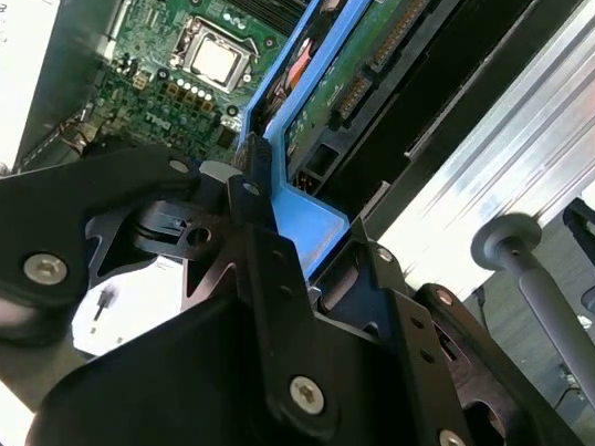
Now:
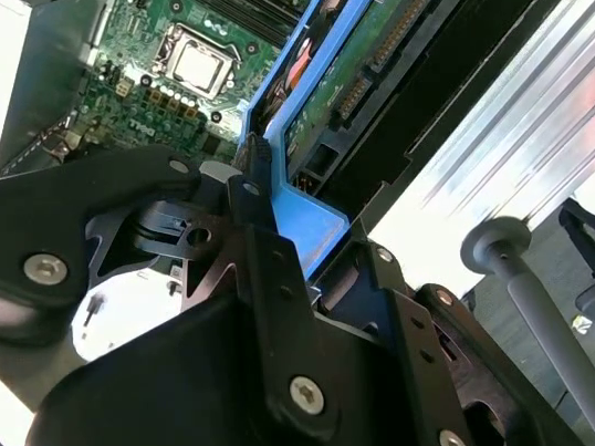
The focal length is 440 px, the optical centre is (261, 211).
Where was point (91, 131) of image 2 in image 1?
[107, 123]
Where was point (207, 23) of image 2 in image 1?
[226, 17]
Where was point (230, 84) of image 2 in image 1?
[247, 78]
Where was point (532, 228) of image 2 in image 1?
[543, 225]
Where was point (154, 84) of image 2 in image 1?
[171, 77]
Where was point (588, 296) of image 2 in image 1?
[593, 294]
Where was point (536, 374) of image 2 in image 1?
[537, 374]
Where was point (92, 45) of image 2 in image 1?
[110, 38]
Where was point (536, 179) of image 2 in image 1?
[548, 176]
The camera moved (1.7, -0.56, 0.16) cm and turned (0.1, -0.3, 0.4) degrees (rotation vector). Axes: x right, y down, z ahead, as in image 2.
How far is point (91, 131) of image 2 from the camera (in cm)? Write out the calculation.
Match in image 1: (107, 123)
Lens distortion: small
With the camera's turn undone = (107, 123) rotated by (-0.1, 0.3, -0.4) degrees = (109, 125)
Disparity in x = 109 - 91 = 18 px
Pixels from centre = 109 - 261 = -152 px
Depth = (focal length * move right - pixels from centre * move ahead) / disparity = (440 * 1.7 - (-152) * 0.16) / 18 = (748 - (-24.32)) / 18 = 772.32 / 18 = 42.9 cm
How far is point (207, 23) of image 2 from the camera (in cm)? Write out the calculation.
Match in image 1: (226, 17)
Lens distortion: small
With the camera's turn undone = (226, 17) rotated by (-0.1, 0.3, -0.4) degrees = (227, 18)
Disparity in x = 227 - 207 = 20 px
Pixels from centre = 227 - 261 = -34 px
Depth = (focal length * move right - pixels from centre * move ahead) / disparity = (440 * 1.7 - (-34) * 0.16) / 20 = (748 - (-5.44)) / 20 = 753.44 / 20 = 37.7 cm
